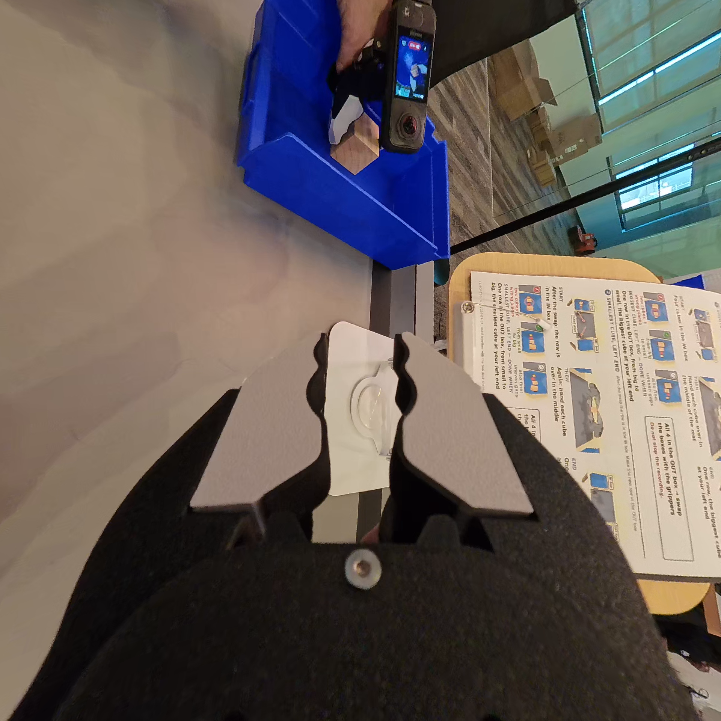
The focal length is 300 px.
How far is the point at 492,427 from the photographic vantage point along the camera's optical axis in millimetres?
81

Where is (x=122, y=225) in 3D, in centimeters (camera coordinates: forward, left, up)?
(25.4, 19.9, 11.4)

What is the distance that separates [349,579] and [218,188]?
37.4 centimetres

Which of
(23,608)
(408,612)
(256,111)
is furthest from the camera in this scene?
(256,111)

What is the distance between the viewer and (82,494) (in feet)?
0.71

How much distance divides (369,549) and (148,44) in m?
0.45

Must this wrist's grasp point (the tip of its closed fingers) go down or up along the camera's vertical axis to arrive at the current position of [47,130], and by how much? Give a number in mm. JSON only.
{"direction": "up", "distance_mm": 162}

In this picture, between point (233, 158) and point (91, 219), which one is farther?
point (233, 158)

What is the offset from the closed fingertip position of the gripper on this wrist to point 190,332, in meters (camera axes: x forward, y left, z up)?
(0.138, 0.159, 0.016)

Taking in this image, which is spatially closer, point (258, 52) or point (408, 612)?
point (408, 612)

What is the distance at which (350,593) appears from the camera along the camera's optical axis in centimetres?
4.7

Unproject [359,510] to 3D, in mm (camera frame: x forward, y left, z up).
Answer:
(406, 1, -201)

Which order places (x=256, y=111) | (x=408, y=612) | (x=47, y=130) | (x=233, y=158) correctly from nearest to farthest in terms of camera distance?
(x=408, y=612)
(x=47, y=130)
(x=256, y=111)
(x=233, y=158)

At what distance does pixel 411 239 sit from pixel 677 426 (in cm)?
35.3

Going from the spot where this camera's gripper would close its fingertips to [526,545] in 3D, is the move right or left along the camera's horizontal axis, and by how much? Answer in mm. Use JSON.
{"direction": "right", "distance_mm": 30}

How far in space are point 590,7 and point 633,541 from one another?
6.43 m

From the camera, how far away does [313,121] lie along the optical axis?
16.74 inches

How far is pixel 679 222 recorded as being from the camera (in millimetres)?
4408

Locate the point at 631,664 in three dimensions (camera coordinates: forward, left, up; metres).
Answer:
(0.043, -0.039, -0.043)

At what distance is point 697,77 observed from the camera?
4.30 m

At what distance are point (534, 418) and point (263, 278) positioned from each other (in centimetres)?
32.1

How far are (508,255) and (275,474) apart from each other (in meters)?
0.35

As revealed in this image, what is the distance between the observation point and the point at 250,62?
1.080 feet

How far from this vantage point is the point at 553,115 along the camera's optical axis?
4520mm

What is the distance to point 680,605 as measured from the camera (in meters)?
0.26

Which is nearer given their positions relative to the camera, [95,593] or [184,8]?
[95,593]

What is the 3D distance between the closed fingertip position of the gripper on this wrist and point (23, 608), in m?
0.28
